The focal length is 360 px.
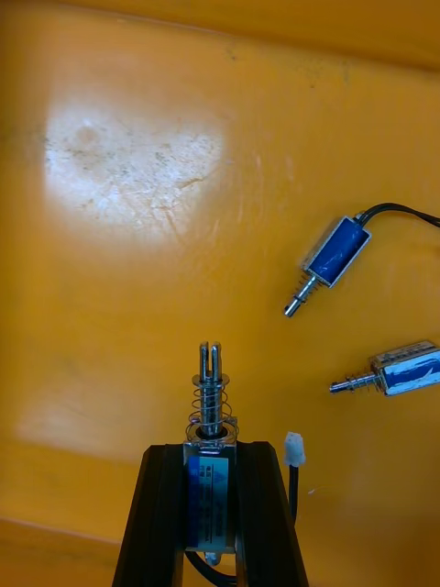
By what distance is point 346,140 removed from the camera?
0.16 meters

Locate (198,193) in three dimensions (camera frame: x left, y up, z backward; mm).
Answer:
(6, 43, -171)

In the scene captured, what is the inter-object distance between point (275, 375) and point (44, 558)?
15.9 centimetres

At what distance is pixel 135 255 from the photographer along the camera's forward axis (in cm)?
17.7

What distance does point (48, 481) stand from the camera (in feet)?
0.65

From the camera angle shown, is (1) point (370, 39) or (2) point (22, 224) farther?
(2) point (22, 224)

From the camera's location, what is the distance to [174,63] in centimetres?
16.4

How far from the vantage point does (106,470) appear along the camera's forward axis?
0.638 feet

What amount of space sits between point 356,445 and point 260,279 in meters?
0.10

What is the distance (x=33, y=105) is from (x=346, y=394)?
208 millimetres

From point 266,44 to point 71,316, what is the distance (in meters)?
0.16

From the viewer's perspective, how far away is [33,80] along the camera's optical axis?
6.60 inches

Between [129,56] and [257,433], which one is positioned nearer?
[129,56]

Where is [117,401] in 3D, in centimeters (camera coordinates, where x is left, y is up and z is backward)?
(4.9, -6.1, -18.8)

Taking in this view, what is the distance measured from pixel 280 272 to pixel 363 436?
0.313ft

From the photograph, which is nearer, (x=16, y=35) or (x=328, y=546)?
(x=16, y=35)

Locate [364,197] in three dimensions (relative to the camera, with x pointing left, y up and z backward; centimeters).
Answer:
(-7.1, 4.1, -16.7)

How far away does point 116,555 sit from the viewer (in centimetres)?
19.8

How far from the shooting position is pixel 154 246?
0.576 feet

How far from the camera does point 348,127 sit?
0.537 ft

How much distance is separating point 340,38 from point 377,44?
1.5cm
